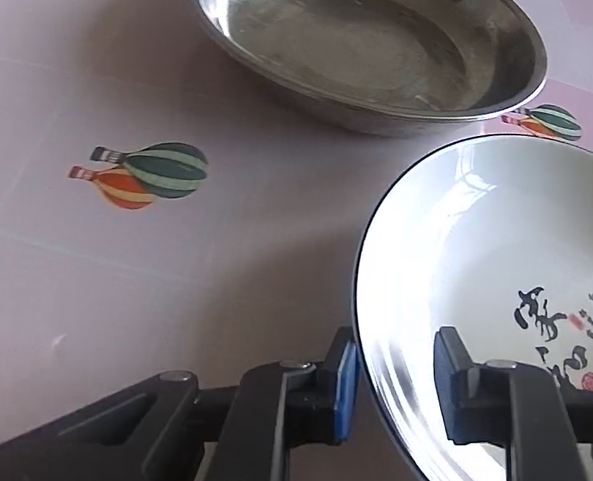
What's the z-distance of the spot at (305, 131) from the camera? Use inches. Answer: 10 inches
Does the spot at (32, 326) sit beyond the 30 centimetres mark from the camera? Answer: no
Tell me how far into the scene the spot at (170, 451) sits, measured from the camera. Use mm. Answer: 81 millimetres
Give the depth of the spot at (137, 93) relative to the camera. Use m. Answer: 0.25 metres
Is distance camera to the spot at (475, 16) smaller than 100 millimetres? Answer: no
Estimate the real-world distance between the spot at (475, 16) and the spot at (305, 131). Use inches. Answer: 6 inches
